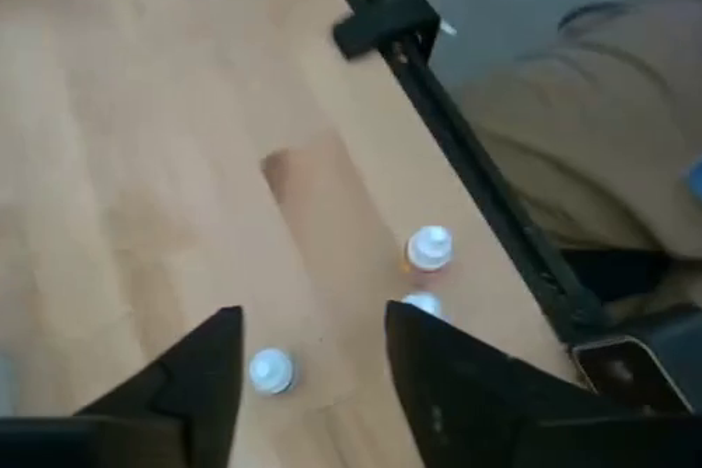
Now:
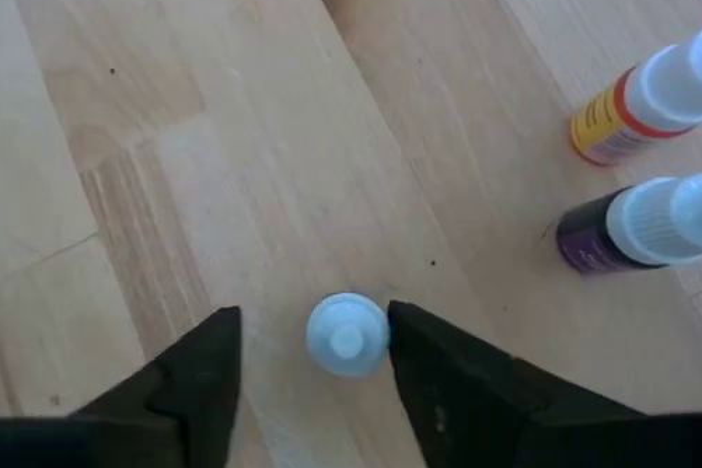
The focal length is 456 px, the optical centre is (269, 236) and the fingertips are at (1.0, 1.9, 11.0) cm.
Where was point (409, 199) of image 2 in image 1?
[310, 301]
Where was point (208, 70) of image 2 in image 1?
[199, 221]
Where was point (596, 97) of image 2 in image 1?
[403, 248]
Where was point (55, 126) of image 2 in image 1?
[105, 250]
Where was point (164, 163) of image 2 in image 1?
[170, 275]
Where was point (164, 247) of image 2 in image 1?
[169, 327]
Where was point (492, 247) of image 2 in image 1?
[355, 331]
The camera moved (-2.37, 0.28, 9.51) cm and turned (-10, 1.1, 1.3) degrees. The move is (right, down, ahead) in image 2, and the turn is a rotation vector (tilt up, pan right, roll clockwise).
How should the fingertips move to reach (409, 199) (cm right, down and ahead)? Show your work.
Same point in image 1: (310, 301)
Lens distortion: small
With the camera's turn undone = (310, 301) rotated by (10, -1.1, -1.3) degrees = (301, 220)
Parallax in x = 301 - 409 = -108 px
Pixels from centre = 301 - 269 = 32 px
Depth = (focal length * move right - pixels from centre * move ahead) / parallax = (456 * (-2.37) - 32 * 9.51) / (-108) = (-1080.72 - 304.32) / (-108) = -1385.04 / (-108) = 12.8 cm
Right of the camera = (x - centre x) * depth / focal length = (409 - 269) * 12.8 / 456 = 3.9 cm
Down from the camera = (y - centre y) * depth / focal length = (199 - 236) * 12.8 / 456 = -1.0 cm
Offset = (right, down, depth) - fingertips = (3.9, -1.0, 12.8) - (1.0, 1.9, 11.0) = (2.9, -2.9, 1.8) cm
Between the fingers? no
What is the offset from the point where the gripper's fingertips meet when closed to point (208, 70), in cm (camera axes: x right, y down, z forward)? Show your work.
Same point in image 1: (199, 221)
Lens distortion: small
With the camera's turn undone = (199, 221) rotated by (10, -1.1, -1.3) degrees = (187, 142)
Parallax in y = 142 - 70 = 72 px
Pixels from centre = 142 - 236 = -94 px
Depth = (focal length * move down - pixels from centre * move ahead) / parallax = (456 * 0.28 - (-94) * 9.51) / 72 = (127.68 - (-893.94)) / 72 = 1021.62 / 72 = 14.2 cm
Right of the camera = (x - centre x) * depth / focal length = (208 - 269) * 14.2 / 456 = -1.9 cm
Down from the camera = (y - centre y) * depth / focal length = (70 - 236) * 14.2 / 456 = -5.2 cm
Offset = (right, down, depth) - fingertips = (-1.9, -5.2, 14.2) - (1.0, 1.9, 11.0) = (-2.9, -7.1, 3.2) cm
Between the fingers? no
